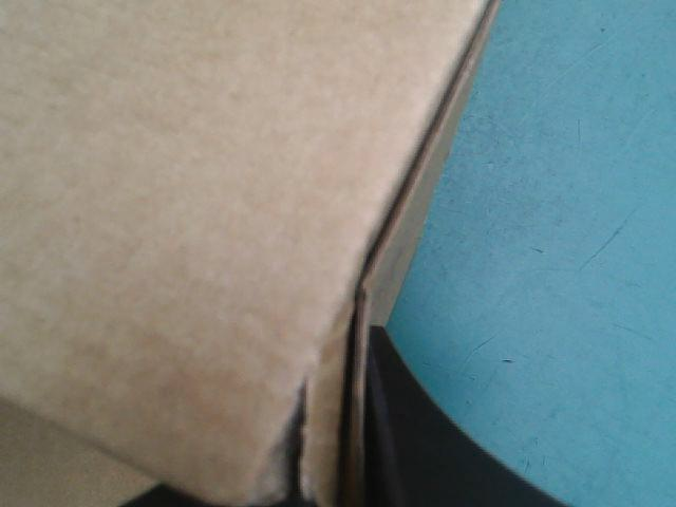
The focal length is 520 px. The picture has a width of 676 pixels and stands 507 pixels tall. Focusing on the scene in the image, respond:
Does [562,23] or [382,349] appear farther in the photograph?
[562,23]

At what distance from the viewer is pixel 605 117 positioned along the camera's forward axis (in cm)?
26.5

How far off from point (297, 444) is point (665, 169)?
255 mm

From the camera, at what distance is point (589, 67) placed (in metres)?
0.27

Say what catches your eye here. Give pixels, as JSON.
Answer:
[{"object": "box", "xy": [191, 211]}]

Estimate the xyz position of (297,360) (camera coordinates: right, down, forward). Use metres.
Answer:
(-0.006, 0.019, 0.076)

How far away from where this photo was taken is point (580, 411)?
0.798ft

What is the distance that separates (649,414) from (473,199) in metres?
0.13

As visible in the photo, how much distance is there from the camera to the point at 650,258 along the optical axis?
250 mm

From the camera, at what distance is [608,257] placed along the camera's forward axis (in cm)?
25.3

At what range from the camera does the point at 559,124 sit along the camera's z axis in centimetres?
26.7

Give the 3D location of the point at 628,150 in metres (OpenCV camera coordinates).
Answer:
(0.144, -0.039, 0.261)

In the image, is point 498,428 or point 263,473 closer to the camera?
point 263,473

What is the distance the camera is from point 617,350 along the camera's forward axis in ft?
0.81

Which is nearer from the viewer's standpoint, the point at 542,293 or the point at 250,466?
the point at 250,466

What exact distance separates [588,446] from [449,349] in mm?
74

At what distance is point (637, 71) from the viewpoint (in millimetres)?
267

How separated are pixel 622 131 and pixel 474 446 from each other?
0.781 ft
